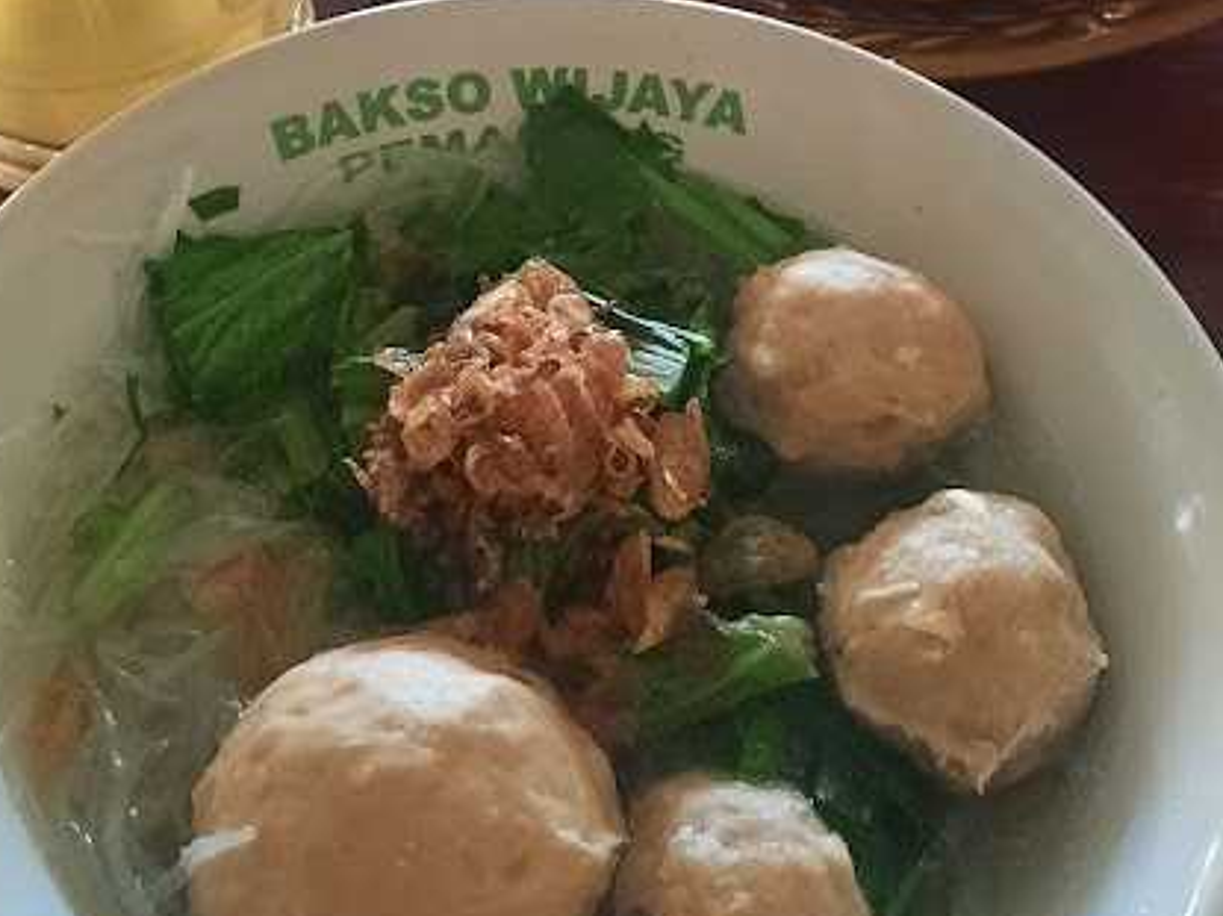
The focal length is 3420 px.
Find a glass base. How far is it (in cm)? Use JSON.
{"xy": [10, 145], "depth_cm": 55.4}
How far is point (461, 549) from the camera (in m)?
0.458
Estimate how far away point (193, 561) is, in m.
0.466
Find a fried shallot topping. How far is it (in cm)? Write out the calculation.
Location: (517, 422)
Opposite edges: (375, 508), (629, 357)
Size in the image = sqrt((629 - 375)^2 + (508 - 357)^2) = 295 px
Actual size: about 3.9 cm
Depth = focal length * actual size / size in the image = 3420 * 3.9 / 295 = 45.2 cm
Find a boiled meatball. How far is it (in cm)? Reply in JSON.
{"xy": [402, 861], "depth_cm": 40.6}
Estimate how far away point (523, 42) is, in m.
0.483
